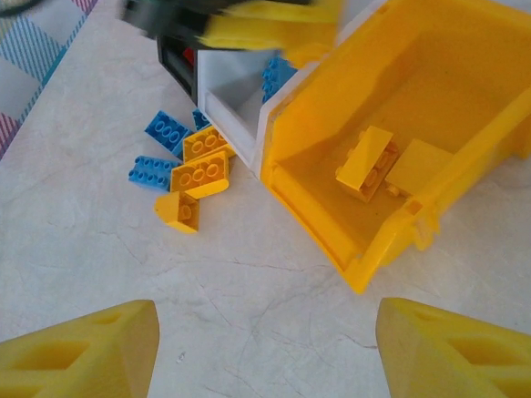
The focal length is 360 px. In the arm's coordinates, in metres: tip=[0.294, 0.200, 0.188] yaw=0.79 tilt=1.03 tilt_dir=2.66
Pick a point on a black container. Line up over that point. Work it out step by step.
Black container: pixel (176, 58)
Where the gripper would land: (383, 351)
Gap right in the image ≈ -0.171 m
Gap up in the image ≈ 0.303 m
Image right, in the arm's axes = (cos(yaw), sin(yaw)) = (cos(0.79), sin(0.79)) = (0.704, 0.710)
Image up, in the arm's axes = (-sin(yaw), cos(yaw)) = (-0.710, 0.704)
Move = gap right * image right + gap up * image up = -0.171 * (0.704, 0.710) + 0.303 * (-0.710, 0.704) = (-0.336, 0.092) m
New position = tip + move = (0.294, 0.200) + (-0.336, 0.092) = (-0.042, 0.292) m
Length of the move = sqrt((-0.336)^2 + 0.092^2) = 0.348 m
Lined up before the move (within 0.02 m)? 0.348 >= 0.02, so no
